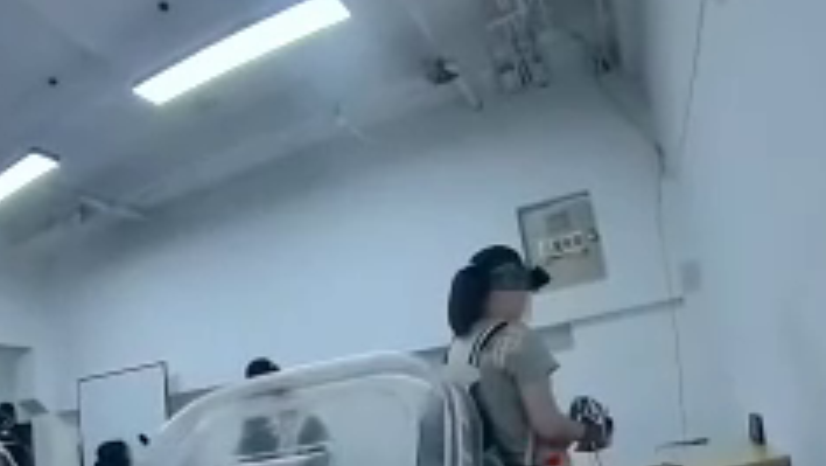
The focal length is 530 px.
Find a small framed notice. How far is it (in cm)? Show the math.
Pixel: (568, 240)
Endpoints: (553, 200), (570, 286)
Size in the image = sqrt((570 - 553)^2 + (286 - 200)^2) = 88 px
Physical size ≈ 52.8 cm
Distance from the camera = focal length * physical size / size in the image = 530 * 52.8 / 88 = 318.0 cm
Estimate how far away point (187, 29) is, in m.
2.735
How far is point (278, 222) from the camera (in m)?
3.705
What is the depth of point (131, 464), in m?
3.631
